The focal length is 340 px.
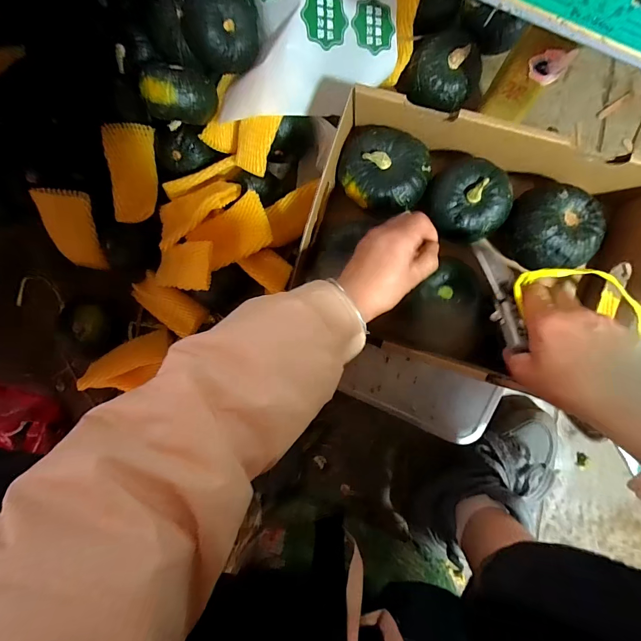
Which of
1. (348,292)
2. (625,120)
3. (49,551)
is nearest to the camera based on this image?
(49,551)

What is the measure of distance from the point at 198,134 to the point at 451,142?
35.4 cm

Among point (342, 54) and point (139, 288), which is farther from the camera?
point (139, 288)

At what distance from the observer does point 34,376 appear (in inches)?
24.94

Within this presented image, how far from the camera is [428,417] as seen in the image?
456mm

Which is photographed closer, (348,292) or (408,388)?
(348,292)

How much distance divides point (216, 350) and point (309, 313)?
0.078m

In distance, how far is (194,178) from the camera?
1.633 feet

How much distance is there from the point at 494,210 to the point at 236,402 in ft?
1.070

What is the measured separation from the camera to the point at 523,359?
29.4 cm

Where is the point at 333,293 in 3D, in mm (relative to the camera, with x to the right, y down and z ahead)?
(11, -23, 294)

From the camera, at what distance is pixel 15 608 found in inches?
5.71

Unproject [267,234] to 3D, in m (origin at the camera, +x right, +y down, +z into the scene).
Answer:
(-0.070, -0.113, 0.454)

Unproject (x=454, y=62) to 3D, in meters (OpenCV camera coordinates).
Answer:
(0.178, -0.342, 0.455)

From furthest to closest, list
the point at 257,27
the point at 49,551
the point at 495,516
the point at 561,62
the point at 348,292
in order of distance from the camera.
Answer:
1. the point at 257,27
2. the point at 495,516
3. the point at 561,62
4. the point at 348,292
5. the point at 49,551

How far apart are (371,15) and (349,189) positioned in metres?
0.231

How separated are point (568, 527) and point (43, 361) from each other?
951mm

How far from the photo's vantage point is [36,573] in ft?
0.506

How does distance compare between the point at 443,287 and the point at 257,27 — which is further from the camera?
the point at 257,27

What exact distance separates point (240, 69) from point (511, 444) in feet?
2.057

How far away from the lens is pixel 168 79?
42.5cm

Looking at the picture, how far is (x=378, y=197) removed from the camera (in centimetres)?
38.2

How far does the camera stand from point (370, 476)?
0.572 meters
